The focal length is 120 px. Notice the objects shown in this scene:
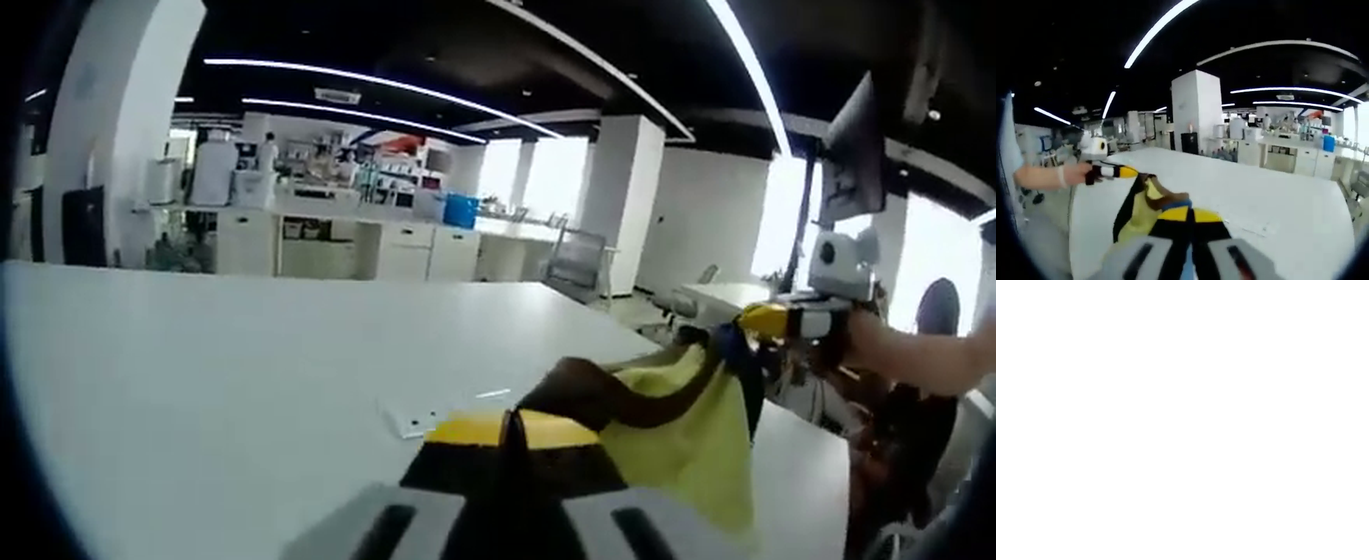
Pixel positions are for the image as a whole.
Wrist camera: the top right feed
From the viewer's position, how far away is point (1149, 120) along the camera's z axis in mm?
6155

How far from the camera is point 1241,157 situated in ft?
7.618

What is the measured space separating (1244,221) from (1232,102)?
6.466m

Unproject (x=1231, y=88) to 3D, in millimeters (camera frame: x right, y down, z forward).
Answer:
(1930, -2678, 4711)

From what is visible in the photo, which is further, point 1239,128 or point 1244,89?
point 1244,89

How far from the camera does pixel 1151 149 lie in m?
1.857

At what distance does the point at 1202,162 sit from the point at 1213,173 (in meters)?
0.250

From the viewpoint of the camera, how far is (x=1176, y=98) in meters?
3.333

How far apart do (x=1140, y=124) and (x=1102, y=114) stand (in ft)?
7.202

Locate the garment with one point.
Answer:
(1139, 211)

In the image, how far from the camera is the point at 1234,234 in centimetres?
31.1

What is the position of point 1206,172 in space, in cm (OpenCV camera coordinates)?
(13.3, 15.8, 86.0)

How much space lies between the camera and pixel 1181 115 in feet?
10.773

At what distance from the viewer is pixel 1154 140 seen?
629.7cm

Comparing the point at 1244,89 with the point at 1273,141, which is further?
the point at 1244,89

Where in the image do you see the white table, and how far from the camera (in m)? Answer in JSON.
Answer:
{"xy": [1276, 198], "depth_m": 0.445}

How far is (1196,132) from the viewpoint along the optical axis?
9.614 feet

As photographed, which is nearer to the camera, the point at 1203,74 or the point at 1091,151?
the point at 1091,151

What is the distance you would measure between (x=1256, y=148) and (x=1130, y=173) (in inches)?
89.72
